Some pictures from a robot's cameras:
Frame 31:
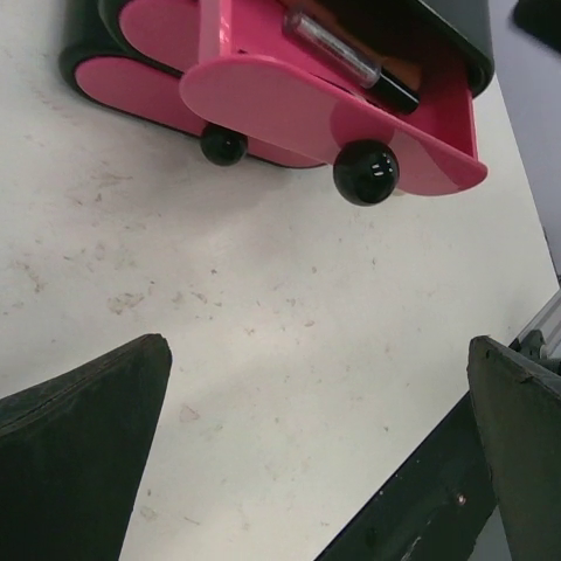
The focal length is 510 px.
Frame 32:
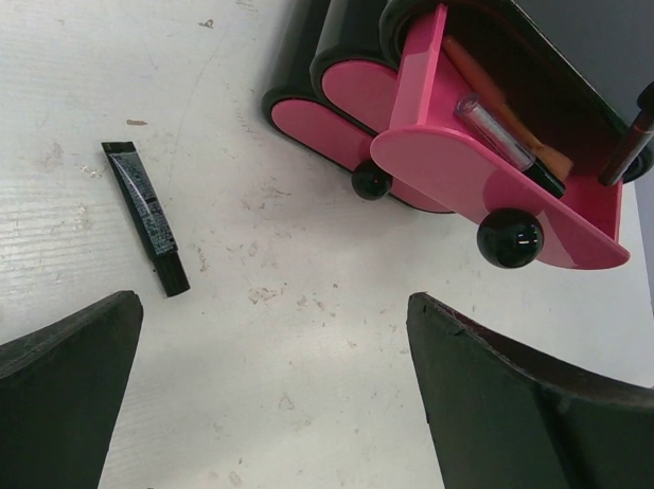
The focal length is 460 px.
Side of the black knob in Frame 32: right.
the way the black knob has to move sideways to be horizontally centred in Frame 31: left.
